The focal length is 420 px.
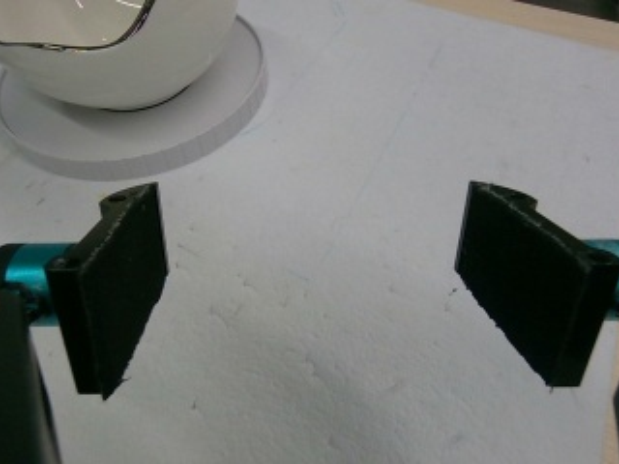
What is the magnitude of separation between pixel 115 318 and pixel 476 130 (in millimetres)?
227

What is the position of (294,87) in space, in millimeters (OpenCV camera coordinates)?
(-10, -92, 268)

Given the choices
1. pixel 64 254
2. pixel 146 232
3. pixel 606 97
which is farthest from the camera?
pixel 606 97

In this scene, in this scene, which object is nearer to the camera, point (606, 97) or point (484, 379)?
point (484, 379)

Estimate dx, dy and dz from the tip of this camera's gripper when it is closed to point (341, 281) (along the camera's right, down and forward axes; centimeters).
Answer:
(1.4, 1.6, 7.7)

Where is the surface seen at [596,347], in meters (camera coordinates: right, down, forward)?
(0.113, 0.046, 0.175)

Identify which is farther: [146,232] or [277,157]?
[277,157]

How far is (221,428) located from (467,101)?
0.227 m

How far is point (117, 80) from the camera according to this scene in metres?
0.189

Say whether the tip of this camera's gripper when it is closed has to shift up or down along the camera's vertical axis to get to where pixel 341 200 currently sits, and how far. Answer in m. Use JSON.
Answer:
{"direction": "up", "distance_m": 0.023}

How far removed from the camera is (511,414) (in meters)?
0.159

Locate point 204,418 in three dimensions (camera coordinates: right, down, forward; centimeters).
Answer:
(-4.0, 7.0, 15.5)

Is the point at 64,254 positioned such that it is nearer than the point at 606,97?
Yes

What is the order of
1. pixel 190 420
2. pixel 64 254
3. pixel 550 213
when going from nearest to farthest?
pixel 64 254 → pixel 190 420 → pixel 550 213

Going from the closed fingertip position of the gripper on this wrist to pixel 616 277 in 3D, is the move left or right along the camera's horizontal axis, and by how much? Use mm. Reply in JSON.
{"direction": "right", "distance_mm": 52}

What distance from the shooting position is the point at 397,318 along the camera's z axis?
0.592 feet

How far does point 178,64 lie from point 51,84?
0.200 ft

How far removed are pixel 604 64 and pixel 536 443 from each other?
252 mm

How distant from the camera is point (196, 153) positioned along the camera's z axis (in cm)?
22.8

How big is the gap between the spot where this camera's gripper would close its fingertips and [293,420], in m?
0.077

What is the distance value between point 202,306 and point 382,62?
0.664 feet

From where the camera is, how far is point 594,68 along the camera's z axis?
0.930ft

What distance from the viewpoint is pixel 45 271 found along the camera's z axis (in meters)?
0.069

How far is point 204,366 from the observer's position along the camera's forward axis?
6.53 inches

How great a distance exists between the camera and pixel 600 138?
0.246 meters

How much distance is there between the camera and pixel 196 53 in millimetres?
206

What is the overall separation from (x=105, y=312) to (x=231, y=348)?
100mm
